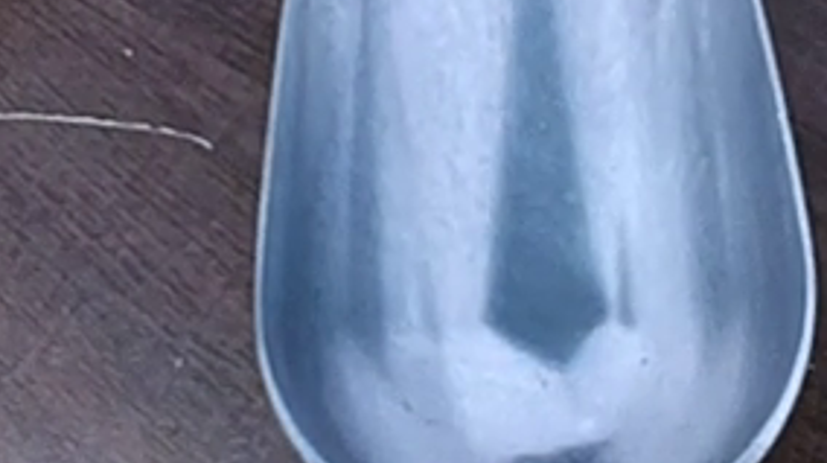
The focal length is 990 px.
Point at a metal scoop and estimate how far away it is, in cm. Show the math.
Position in the image: (543, 281)
Edge pixels: (261, 341), (812, 245)
Span in pixels = √((812 - 261)² + (341 - 245)²) = 559 px
Actual span ≈ 5.9 cm
Distance from the camera = focal length × actual span / span in pixels = 990 × 5.9 / 559 = 10.4 cm
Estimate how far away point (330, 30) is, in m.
0.120
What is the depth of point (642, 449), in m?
0.100
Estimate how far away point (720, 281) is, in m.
0.106
